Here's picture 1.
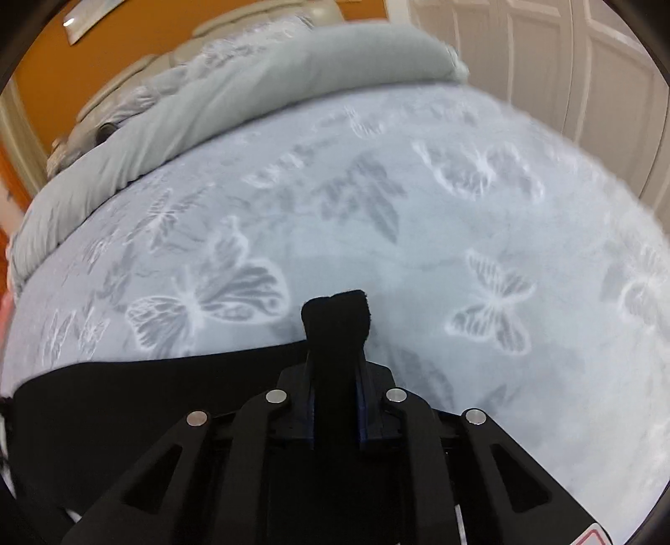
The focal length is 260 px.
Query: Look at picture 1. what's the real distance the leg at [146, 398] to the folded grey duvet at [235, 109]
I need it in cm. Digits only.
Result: 48.6
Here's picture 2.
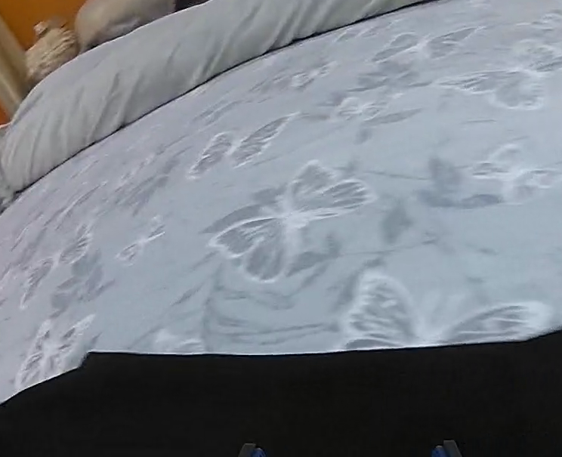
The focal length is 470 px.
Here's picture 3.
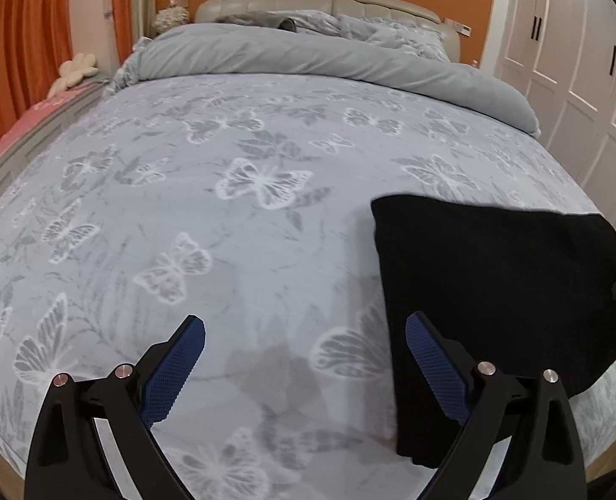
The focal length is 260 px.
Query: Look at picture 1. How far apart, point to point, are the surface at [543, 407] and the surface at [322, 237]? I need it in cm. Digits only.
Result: 18.1
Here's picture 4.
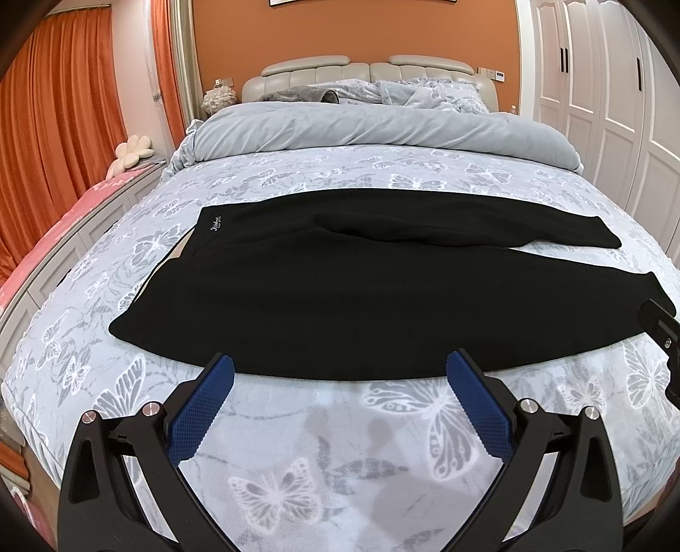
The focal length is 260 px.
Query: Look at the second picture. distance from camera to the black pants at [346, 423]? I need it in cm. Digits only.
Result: 20.7
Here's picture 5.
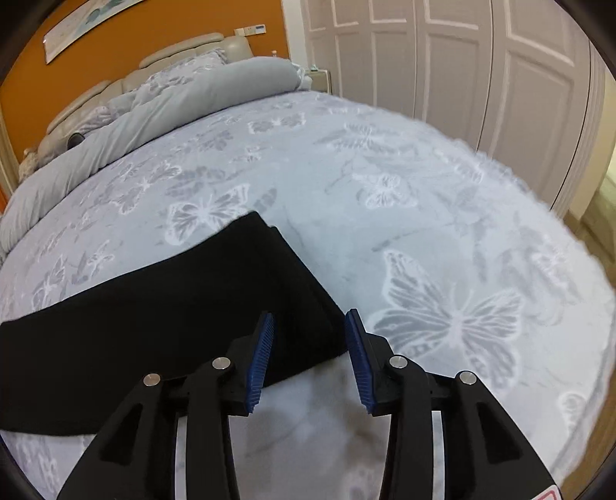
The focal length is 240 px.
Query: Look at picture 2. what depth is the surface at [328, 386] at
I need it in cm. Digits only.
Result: 23.0
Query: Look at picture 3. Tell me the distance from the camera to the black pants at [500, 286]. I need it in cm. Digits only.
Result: 19.1
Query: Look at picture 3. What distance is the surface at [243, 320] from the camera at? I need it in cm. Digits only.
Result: 19.6
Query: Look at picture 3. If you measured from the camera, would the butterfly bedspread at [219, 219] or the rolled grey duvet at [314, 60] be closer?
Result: butterfly bedspread
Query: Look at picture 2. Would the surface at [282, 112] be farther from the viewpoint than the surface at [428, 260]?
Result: yes
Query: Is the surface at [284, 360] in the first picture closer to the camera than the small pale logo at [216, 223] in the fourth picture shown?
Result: yes
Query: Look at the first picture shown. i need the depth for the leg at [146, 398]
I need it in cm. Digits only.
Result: 12.6
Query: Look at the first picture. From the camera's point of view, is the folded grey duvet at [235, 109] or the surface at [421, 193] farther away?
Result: folded grey duvet at [235, 109]
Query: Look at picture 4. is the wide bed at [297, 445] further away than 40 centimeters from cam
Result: no
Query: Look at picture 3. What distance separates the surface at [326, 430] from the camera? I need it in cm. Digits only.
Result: 14.6
